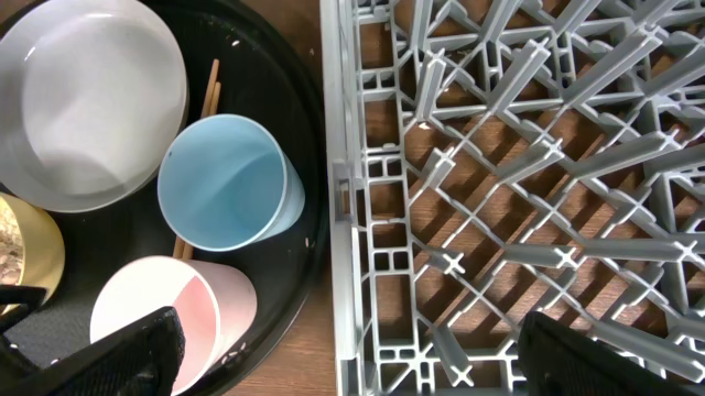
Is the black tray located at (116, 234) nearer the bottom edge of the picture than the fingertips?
No
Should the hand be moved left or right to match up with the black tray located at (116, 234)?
Left
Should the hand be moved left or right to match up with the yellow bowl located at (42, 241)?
Left
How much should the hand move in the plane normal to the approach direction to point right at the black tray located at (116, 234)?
Left 19.6 cm and down 8.0 cm
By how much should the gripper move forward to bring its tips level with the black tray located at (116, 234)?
Approximately 18.3 cm
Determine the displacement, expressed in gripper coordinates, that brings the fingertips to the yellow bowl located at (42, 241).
Left 23.6 cm, down 7.2 cm and forward 15.9 cm
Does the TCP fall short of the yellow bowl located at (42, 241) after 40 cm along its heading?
No
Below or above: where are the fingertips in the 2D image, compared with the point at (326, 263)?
Below
